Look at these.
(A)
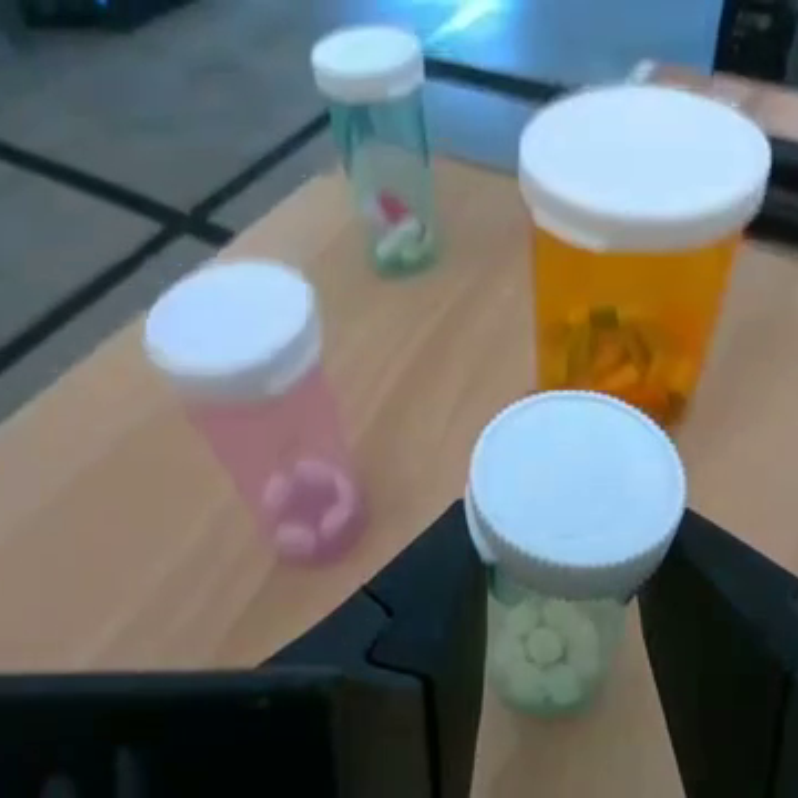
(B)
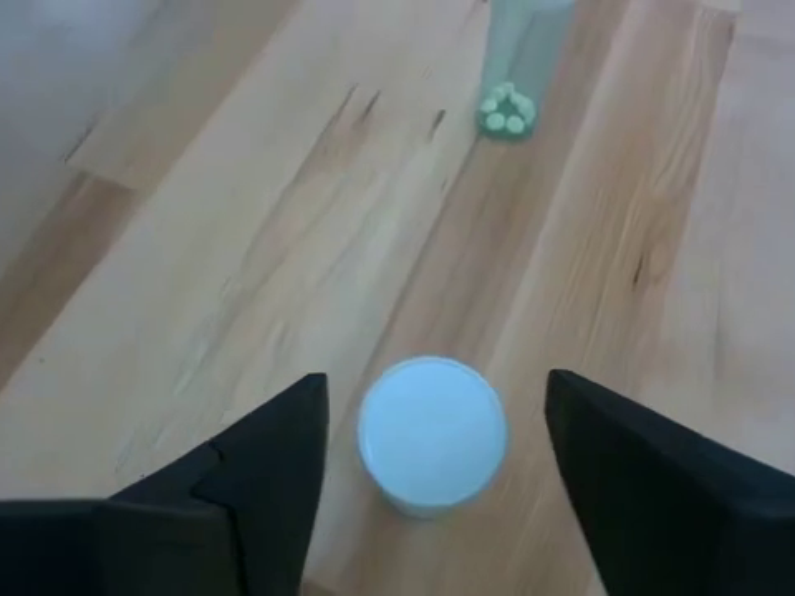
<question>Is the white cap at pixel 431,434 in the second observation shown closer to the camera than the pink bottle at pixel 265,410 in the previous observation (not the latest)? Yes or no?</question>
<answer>Yes</answer>
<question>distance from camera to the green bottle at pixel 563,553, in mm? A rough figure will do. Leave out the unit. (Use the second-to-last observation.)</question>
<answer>82</answer>
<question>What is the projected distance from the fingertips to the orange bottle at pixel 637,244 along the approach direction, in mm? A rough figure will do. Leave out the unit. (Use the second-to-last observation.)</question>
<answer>29</answer>
